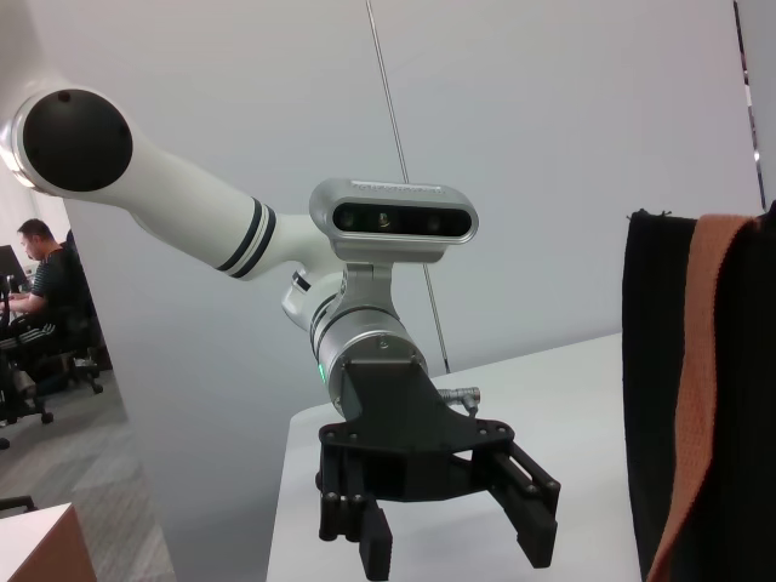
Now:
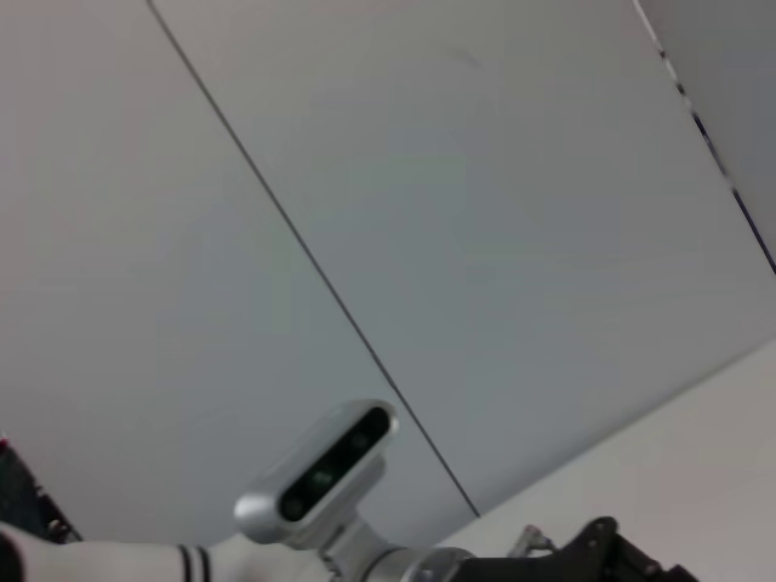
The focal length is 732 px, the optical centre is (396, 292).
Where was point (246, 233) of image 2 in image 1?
[340, 38]
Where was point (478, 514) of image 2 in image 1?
[448, 370]
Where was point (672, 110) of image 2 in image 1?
[730, 66]
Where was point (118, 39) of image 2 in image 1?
out of view
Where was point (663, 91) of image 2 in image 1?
[729, 47]
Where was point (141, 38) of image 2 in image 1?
out of view
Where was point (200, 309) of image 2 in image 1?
[275, 92]
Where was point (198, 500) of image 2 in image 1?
[210, 266]
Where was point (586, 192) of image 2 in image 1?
[638, 110]
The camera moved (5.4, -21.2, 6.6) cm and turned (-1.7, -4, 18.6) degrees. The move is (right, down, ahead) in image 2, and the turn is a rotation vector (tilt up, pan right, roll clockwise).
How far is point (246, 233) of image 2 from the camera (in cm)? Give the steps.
In image 1: (340, 38)
Lens distortion: small
Without the rotation = (340, 38) rotated by (1.7, 4, -18.6) degrees = (308, 39)
Parallax in y = 39 - 233 = -194 px
Pixels from centre = 39 - 292 = -253 px
Depth = (focal length * move down - pixels from centre * move ahead) / parallax = (732 * (-21.2) - (-253) * 6.6) / (-194) = (-15518.4 - (-1669.8)) / (-194) = -13848.6 / (-194) = 71.4 cm
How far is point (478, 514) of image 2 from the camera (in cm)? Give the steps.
In image 1: (448, 370)
Lens distortion: small
Without the rotation = (448, 370) rotated by (1.7, 4, -18.6) degrees = (518, 320)
Parallax in y = 320 - 514 = -194 px
Pixels from centre = 320 - 292 = 28 px
Depth = (focal length * move down - pixels from centre * move ahead) / parallax = (732 * (-21.2) - 28 * 6.6) / (-194) = (-15518.4 - 184.8) / (-194) = -15703.2 / (-194) = 80.9 cm
